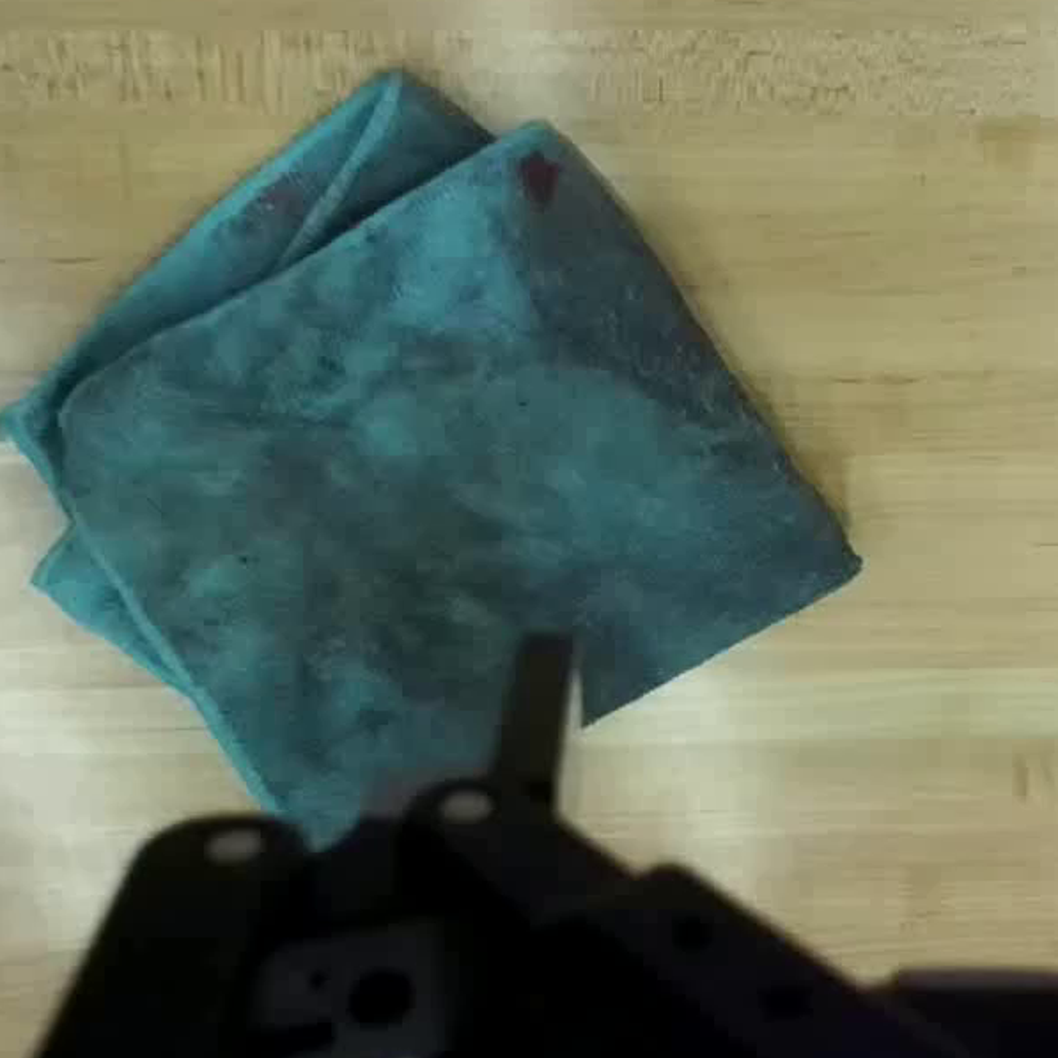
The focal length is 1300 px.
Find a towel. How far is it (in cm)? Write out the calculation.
Location: (396, 442)
Endpoints: (133, 657), (674, 286)
Apparent size = sqrt((674 - 133)**2 + (657 - 286)**2) = 656 px
Actual size ~ 21.1 cm
Distance = focal length * actual size / apparent size = 1300 * 21.1 / 656 = 41.8 cm
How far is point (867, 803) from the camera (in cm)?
47.4
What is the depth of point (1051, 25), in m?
0.39
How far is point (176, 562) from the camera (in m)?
0.40
